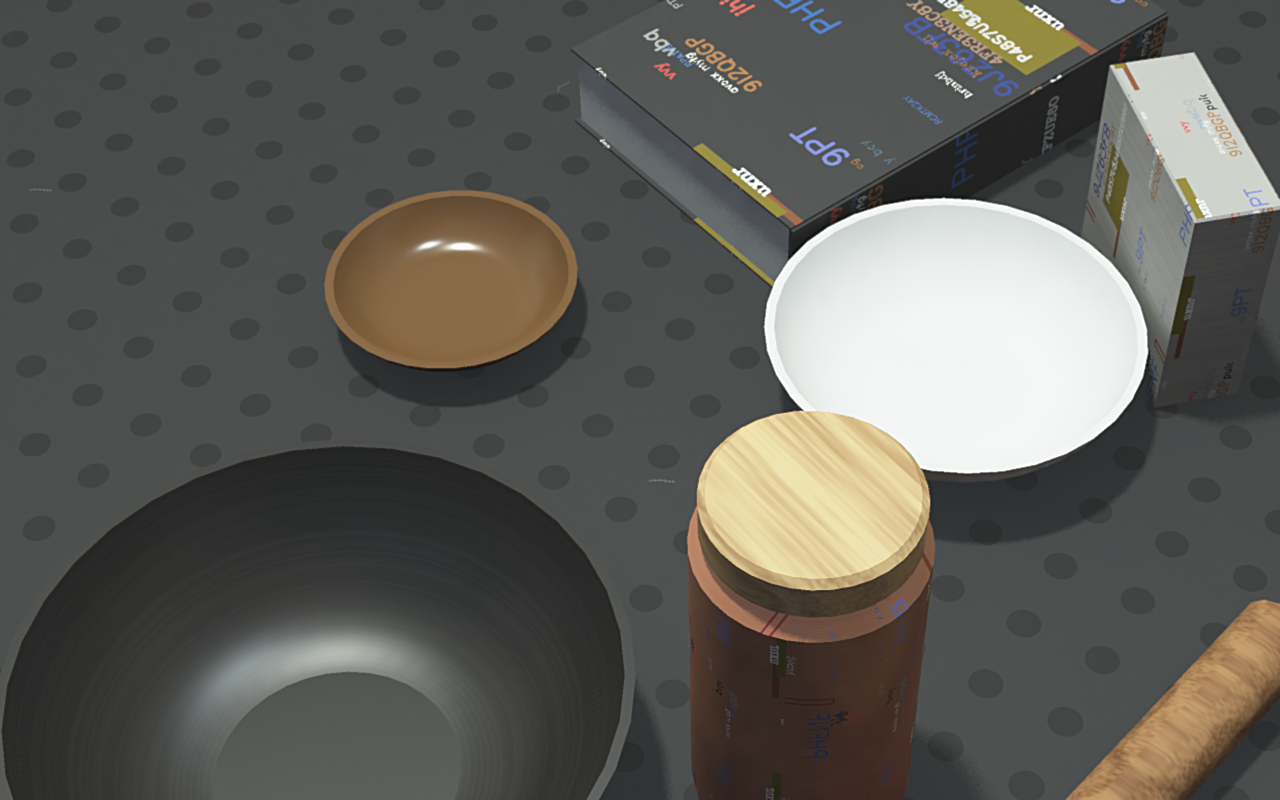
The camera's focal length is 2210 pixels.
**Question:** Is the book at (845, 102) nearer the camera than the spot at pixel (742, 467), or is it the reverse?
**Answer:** spot at pixel (742, 467)

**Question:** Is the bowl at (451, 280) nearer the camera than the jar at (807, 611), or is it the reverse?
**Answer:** jar

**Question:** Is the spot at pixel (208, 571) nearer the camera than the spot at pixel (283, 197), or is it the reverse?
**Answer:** spot at pixel (208, 571)

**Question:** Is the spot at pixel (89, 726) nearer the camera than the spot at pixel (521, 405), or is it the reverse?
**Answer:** spot at pixel (89, 726)

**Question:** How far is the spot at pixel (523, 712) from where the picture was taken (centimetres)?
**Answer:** 65.0

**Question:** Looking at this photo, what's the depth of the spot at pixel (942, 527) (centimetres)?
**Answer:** 70.7

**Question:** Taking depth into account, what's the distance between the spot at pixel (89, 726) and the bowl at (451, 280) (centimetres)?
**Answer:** 22.0

